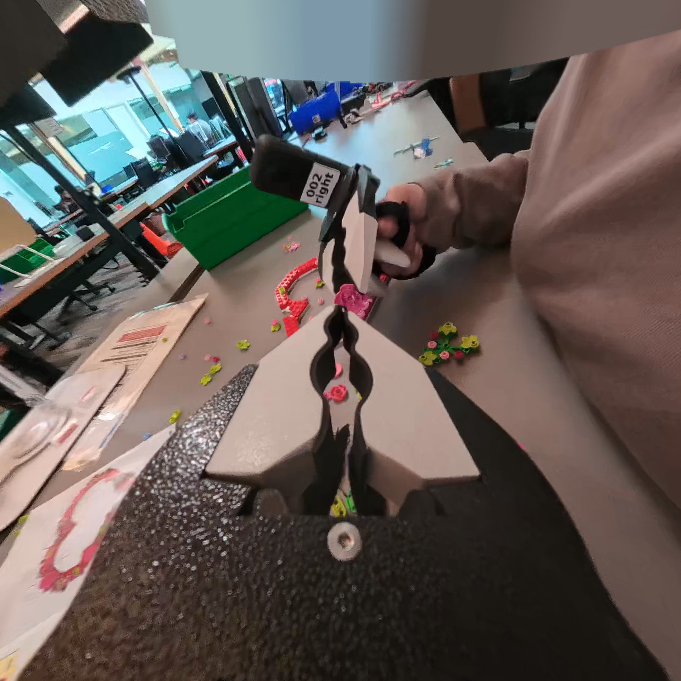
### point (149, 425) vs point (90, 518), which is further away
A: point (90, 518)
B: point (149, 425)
B

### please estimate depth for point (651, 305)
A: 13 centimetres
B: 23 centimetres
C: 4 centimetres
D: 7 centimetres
A

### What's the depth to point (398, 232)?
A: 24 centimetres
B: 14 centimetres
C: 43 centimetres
A

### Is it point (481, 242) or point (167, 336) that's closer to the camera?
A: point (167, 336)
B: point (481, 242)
B

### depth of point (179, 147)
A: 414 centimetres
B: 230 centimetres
A

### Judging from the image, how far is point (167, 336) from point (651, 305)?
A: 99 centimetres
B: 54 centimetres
B

